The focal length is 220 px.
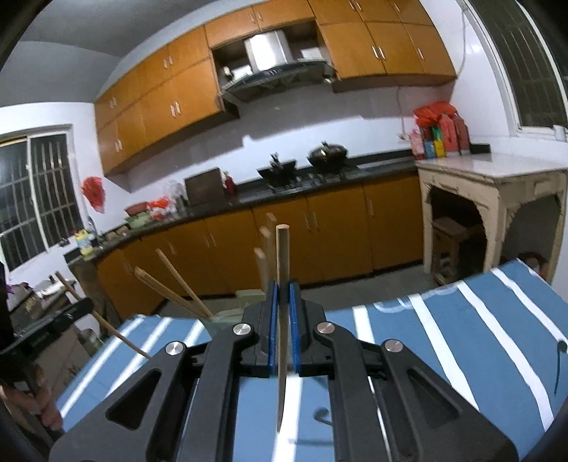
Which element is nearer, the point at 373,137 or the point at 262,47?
the point at 262,47

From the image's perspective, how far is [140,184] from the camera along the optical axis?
2.172 m

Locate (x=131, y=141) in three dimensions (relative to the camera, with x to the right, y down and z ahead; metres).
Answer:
(-1.491, -0.878, 1.638)

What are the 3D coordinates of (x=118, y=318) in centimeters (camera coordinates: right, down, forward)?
(-137.6, 73.0, 132.7)

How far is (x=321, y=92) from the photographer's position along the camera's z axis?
164.0 cm

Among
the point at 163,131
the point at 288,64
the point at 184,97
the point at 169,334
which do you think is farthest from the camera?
the point at 163,131

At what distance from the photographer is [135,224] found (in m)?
1.962

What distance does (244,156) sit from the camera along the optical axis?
6.301 feet

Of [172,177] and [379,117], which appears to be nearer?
[379,117]

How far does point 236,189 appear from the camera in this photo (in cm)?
200.6

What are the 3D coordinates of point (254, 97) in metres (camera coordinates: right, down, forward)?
(-0.260, -1.173, 1.673)

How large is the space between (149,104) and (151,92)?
0.126m

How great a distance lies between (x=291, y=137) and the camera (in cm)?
180.9

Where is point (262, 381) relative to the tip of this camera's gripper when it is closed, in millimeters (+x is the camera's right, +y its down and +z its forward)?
(-38, 224, 185)

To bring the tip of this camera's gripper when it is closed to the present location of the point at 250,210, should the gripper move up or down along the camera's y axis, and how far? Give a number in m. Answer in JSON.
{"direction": "up", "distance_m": 0.172}

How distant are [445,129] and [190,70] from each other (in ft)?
7.061

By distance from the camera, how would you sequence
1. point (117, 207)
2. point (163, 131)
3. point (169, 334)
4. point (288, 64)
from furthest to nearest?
point (117, 207)
point (163, 131)
point (288, 64)
point (169, 334)

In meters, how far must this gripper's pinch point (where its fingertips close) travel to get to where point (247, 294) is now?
0.233

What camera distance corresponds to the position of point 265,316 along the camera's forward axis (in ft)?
0.284

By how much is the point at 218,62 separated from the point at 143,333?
2003mm

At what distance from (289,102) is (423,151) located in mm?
1273

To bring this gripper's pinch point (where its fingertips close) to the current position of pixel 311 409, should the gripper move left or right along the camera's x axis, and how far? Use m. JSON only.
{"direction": "right", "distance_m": 0.041}

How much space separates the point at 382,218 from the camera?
136.7cm

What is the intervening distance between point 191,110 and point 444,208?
81.00 inches

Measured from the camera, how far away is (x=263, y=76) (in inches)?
50.35

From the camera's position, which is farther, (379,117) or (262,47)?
(379,117)

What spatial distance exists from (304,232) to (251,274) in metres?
0.531
